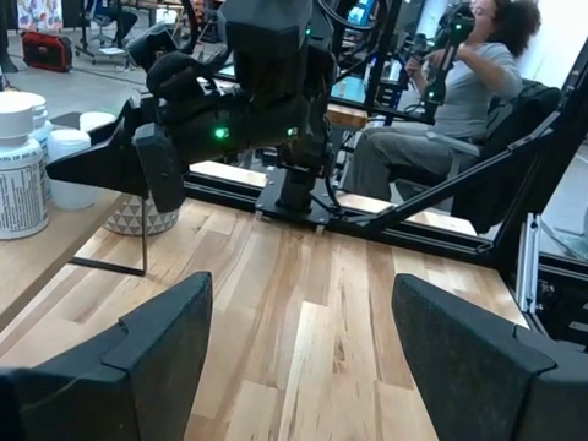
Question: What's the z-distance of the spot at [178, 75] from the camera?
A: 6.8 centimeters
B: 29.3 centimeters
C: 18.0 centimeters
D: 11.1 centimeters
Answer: B: 29.3 centimeters

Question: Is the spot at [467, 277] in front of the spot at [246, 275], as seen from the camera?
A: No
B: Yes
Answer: A: No

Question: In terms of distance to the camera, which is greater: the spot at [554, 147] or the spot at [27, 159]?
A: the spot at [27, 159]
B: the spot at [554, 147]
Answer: B: the spot at [554, 147]

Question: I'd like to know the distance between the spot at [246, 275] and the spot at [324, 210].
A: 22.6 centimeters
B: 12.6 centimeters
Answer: A: 22.6 centimeters

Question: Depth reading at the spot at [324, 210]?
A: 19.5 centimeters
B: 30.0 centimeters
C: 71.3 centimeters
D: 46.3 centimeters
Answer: C: 71.3 centimeters

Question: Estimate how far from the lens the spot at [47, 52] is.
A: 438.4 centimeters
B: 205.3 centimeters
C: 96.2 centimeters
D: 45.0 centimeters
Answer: A: 438.4 centimeters

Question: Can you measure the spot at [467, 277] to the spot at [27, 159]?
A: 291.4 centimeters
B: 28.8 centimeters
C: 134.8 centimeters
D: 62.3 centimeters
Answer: D: 62.3 centimeters

